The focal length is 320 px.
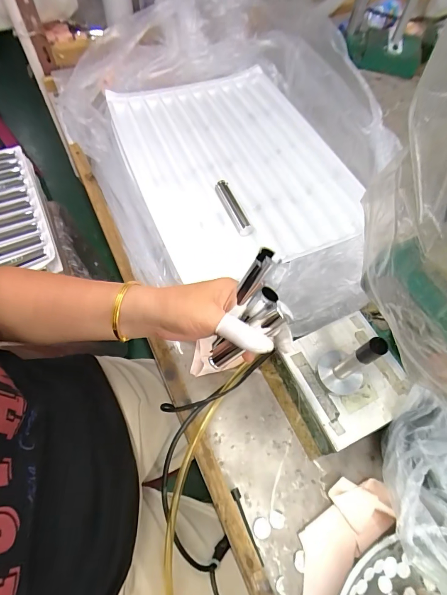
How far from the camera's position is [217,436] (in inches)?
14.87

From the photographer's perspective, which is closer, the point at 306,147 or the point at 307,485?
the point at 307,485

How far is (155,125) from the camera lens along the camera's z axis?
0.531 metres

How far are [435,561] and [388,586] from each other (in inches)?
2.17

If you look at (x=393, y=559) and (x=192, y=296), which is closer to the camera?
(x=192, y=296)

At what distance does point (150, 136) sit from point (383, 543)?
0.597 metres

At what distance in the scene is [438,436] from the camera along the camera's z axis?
1.075ft

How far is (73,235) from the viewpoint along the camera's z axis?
770mm

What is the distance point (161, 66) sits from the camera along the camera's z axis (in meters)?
0.598

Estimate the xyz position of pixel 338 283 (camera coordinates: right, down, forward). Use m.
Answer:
(0.140, -0.017, 0.394)

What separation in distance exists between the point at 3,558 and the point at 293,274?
1.138ft

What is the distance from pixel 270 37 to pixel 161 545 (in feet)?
2.836

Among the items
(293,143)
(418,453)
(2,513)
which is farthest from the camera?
(293,143)

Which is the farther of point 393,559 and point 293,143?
point 293,143

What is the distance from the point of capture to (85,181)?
20.44 inches

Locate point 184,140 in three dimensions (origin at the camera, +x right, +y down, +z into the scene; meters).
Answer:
(-0.065, -0.263, 0.529)

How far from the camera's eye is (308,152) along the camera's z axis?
1.688 feet

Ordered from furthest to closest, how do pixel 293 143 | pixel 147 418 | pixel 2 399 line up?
pixel 293 143 > pixel 147 418 > pixel 2 399

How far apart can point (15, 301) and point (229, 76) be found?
58.0 cm

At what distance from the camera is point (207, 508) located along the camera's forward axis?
0.463 m

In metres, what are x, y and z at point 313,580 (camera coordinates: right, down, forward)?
(0.086, 0.273, 0.318)

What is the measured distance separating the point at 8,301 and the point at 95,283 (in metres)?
0.088

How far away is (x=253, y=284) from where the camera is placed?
26.8 cm
